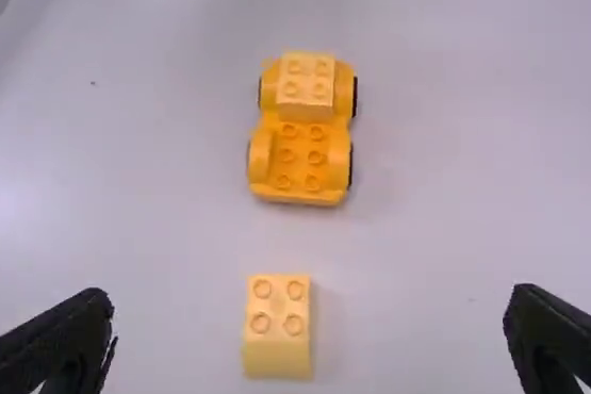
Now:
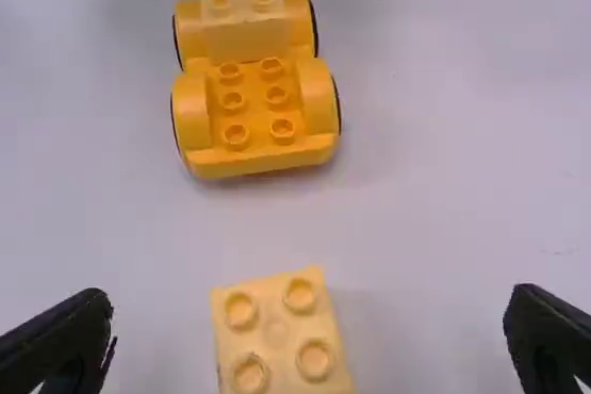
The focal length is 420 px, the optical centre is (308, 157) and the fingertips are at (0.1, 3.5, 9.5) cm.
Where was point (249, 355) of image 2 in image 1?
[262, 312]
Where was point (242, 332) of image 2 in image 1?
[261, 299]
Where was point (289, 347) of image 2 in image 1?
[282, 314]
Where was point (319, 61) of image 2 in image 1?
[347, 135]
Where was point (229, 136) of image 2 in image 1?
[278, 180]
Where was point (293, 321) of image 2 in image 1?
[287, 301]
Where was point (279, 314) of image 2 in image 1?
[281, 296]
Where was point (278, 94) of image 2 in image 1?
[315, 156]
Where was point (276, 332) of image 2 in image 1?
[278, 304]
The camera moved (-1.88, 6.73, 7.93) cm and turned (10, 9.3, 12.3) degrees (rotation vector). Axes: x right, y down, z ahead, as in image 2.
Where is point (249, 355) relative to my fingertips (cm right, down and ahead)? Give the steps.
In image 1: (262, 312)
Lens distortion: small
With the camera's turn undone = (262, 312) rotated by (-10, -9.3, -12.3) degrees = (231, 422)
Shift in y = 422 - 355 = 67 px
Pixels from centre = 422 - 157 = 265 px
Depth = (focal length * move down - pixels from centre * move ahead) / shift = (420 * 6.73 - 265 * 7.93) / 67 = (2826.6 - 2101.45) / 67 = 725.15 / 67 = 10.8 cm
Right of the camera = (x - centre x) * depth / focal length = (249 - 308) * 10.8 / 420 = -1.5 cm
Down from the camera = (y - centre y) * depth / focal length = (355 - 157) * 10.8 / 420 = 5.1 cm
From the fingertips = (right, down, depth) - fingertips = (-1.5, 5.1, 10.8) - (0.1, 3.5, 9.5) = (-1.6, 1.6, 1.3) cm
If I closed now, would that point be between the fingertips? no
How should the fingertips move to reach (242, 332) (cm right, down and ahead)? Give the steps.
In image 1: (261, 299)
Lens distortion: small
With the camera's turn undone = (261, 299) rotated by (-10, -9.3, -12.3) degrees = (227, 407)
Shift in y = 407 - 332 = 75 px
Pixels from centre = 407 - 157 = 250 px
Depth = (focal length * move down - pixels from centre * move ahead) / shift = (420 * 6.73 - 250 * 7.93) / 75 = (2826.6 - 1982.5) / 75 = 844.1 / 75 = 11.3 cm
Right of the camera = (x - centre x) * depth / focal length = (242 - 308) * 11.3 / 420 = -1.8 cm
Down from the camera = (y - centre y) * depth / focal length = (332 - 157) * 11.3 / 420 = 4.7 cm
From the fingertips = (right, down, depth) - fingertips = (-1.8, 4.7, 11.3) - (0.1, 3.5, 9.5) = (-1.9, 1.2, 1.8) cm
If I closed now, would that point be between the fingertips? no
